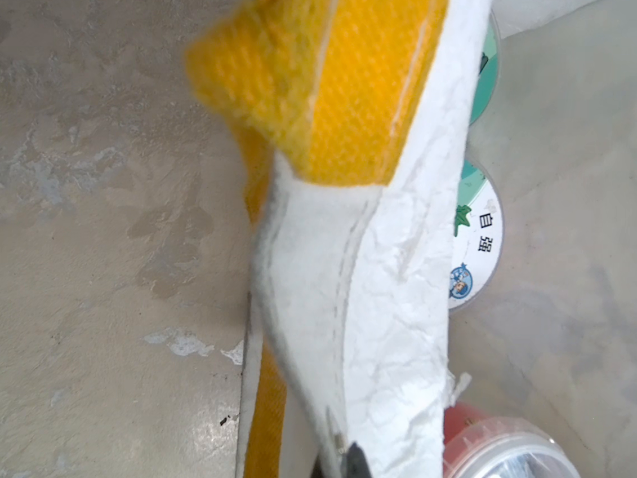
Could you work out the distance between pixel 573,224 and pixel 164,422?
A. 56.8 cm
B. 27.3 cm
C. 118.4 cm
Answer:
B
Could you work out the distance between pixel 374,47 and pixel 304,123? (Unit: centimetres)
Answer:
1.8 cm.
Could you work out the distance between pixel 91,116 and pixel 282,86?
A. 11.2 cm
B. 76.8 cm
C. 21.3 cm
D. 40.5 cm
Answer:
C
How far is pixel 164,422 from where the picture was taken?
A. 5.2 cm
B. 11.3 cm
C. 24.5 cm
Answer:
C
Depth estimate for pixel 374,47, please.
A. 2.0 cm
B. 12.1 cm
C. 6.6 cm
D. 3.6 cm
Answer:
C
